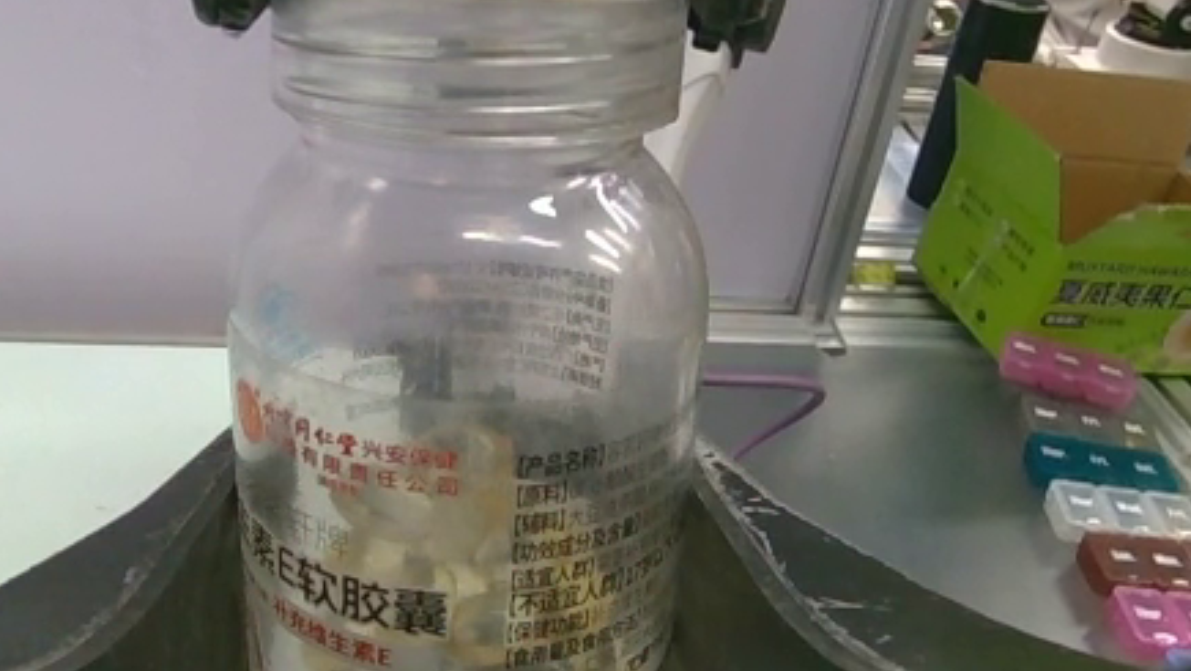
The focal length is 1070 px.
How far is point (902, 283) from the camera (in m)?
0.95
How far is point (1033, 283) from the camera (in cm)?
80.1
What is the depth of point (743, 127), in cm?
80.9
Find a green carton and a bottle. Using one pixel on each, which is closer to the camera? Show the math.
Green carton: pixel (1066, 253), depth: about 76.8 cm
Bottle: pixel (472, 294), depth: about 10.2 cm
Comparison: 10.2 < 76.8
Closer to the camera: bottle
